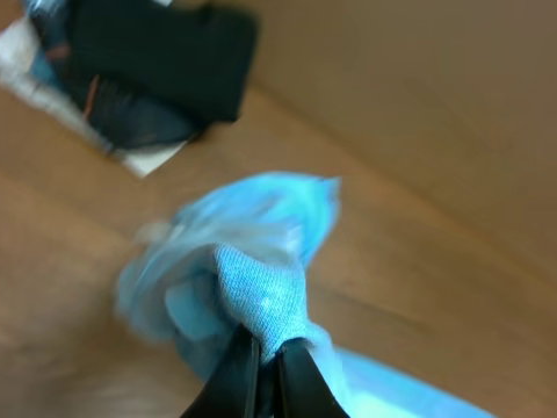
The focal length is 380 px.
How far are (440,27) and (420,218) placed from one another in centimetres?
37.1

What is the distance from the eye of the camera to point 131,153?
545 mm

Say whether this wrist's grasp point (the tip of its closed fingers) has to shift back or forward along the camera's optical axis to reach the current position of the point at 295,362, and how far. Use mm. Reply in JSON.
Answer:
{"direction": "back", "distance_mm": 23}

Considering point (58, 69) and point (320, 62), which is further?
point (320, 62)

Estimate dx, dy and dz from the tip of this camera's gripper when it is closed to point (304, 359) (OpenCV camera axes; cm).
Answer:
(0.8, -0.5, -2.1)

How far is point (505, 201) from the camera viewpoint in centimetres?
71.1

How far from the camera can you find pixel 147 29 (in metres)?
0.487

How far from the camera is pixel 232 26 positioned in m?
0.533

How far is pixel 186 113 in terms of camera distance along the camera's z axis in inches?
20.29

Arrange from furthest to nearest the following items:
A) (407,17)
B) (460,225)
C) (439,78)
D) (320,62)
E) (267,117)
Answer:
(460,225)
(267,117)
(320,62)
(439,78)
(407,17)

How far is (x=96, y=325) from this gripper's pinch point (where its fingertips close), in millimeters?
445

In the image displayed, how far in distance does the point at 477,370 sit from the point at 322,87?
578 millimetres

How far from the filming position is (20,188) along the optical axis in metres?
0.481

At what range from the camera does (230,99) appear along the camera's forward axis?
1.693 feet

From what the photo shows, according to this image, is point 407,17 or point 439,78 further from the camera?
point 439,78

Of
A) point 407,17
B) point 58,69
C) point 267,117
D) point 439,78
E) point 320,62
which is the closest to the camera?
point 58,69

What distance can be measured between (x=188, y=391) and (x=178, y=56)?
1.430 ft

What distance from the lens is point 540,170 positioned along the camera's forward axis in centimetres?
62.4

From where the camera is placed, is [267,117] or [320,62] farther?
[267,117]

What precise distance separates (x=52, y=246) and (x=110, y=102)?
20.0 cm

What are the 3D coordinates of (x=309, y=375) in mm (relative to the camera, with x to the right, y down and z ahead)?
(5, 30, 67)

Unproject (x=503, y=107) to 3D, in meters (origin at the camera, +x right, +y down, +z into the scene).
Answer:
(0.331, -0.150, 0.561)

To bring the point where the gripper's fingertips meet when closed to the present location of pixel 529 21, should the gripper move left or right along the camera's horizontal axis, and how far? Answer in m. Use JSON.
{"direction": "right", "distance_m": 0.308}

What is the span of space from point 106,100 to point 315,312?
42.8cm

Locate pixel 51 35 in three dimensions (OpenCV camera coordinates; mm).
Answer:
(-283, -217, 460)

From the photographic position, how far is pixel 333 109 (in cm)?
69.4

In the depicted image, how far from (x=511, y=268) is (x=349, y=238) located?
40.9cm
